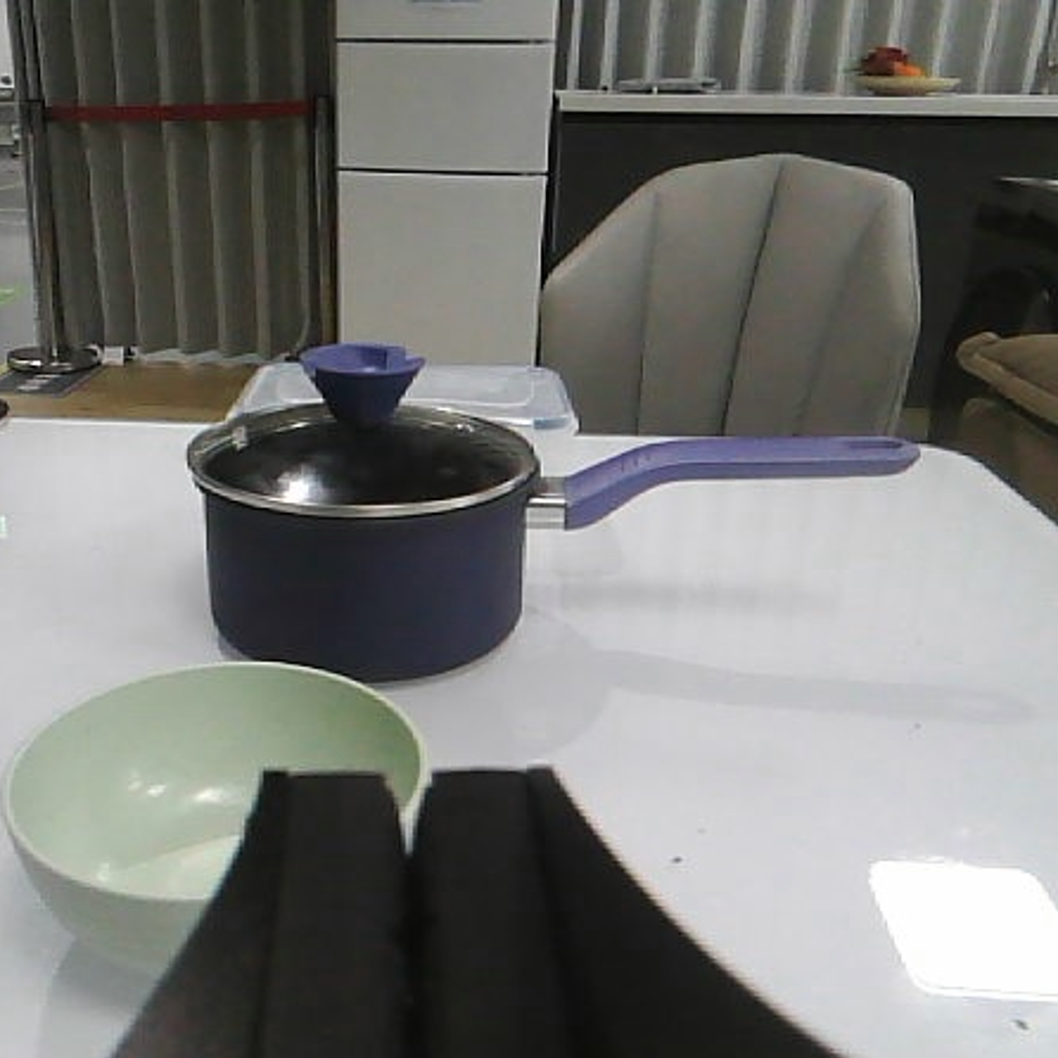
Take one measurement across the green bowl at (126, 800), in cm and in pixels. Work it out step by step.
True size ~ 13.7 cm
Edge pixels: (34, 882), (373, 691)
Size in pixels = sqrt((373 - 34)**2 + (882 - 691)**2) = 389 px
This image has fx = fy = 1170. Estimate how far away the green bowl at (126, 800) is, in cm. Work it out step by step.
Distance from the camera = focal length * true size / size in pixels = 1170 * 13.7 / 389 = 41.2 cm
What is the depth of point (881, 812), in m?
0.46
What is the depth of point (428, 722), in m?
0.52
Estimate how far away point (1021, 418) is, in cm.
151.7
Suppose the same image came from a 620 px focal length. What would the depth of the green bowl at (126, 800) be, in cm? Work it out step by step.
Distance from the camera = focal length * true size / size in pixels = 620 * 13.7 / 389 = 21.8 cm
